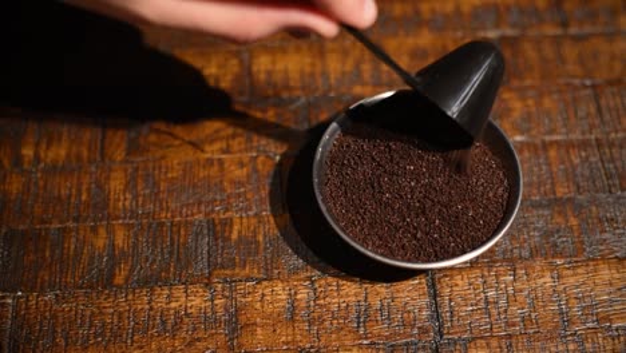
**Question:** distance from the scoop handle seen at [383, 56] to the metal bowl seen at [487, 139]? Round it.
**Answer:** About 8 cm, straight-line.

**Question:** distance from the black cone-shaped scoop seen at [454, 84] to the surface at [352, 201]? Round it.
**Answer:** About 7 cm, straight-line.

**Question:** distance from the surface at [603, 56] to the surface at [55, 193]? Round it.
**Answer:** About 29 cm, straight-line.

**Question:** Estimate the distance between the camera and the scoop handle seen at [383, 56]. Round it.
**Answer:** Approximately 42 cm.

